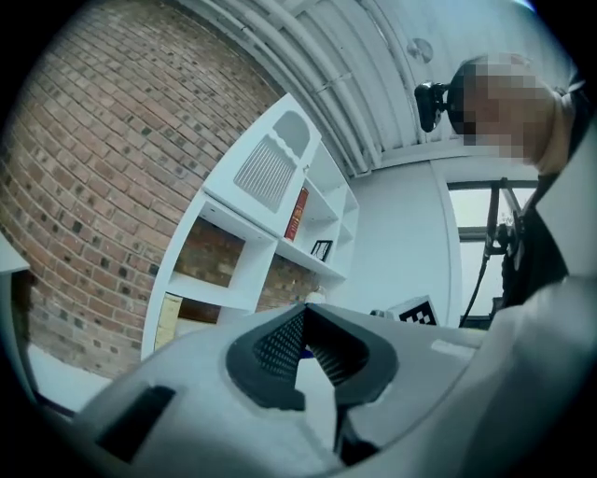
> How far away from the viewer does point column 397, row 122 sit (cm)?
approx. 114.1 centimetres
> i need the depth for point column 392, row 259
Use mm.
approx. 1043 millimetres
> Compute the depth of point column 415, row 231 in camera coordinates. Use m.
approx. 1.045 metres
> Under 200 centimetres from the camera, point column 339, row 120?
yes
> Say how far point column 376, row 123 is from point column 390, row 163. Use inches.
approx. 19.6 inches
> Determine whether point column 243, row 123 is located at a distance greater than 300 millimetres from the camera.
yes
